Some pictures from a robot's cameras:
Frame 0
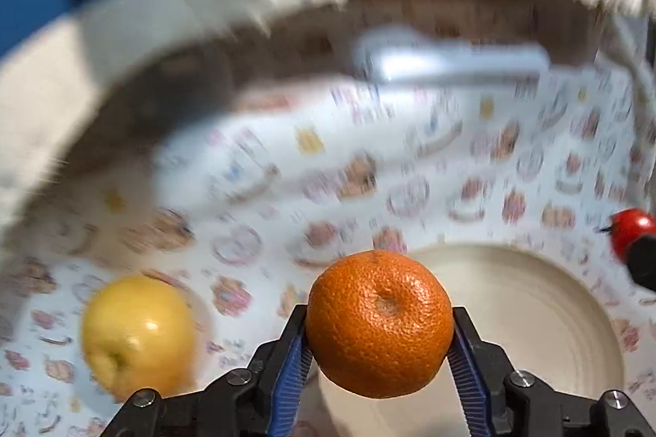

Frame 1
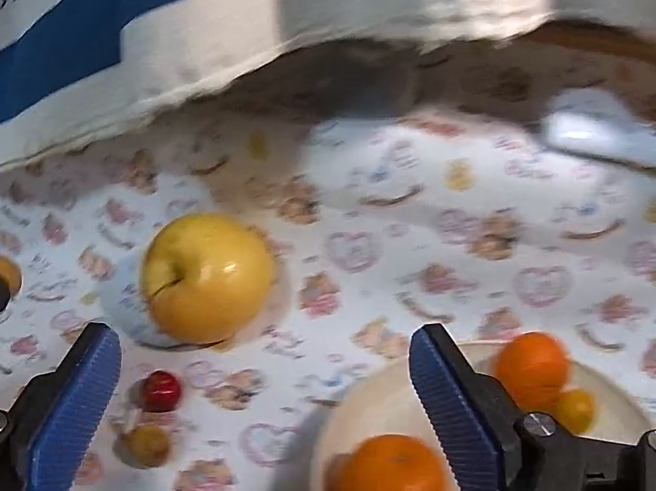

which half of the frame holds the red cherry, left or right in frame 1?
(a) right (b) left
(b) left
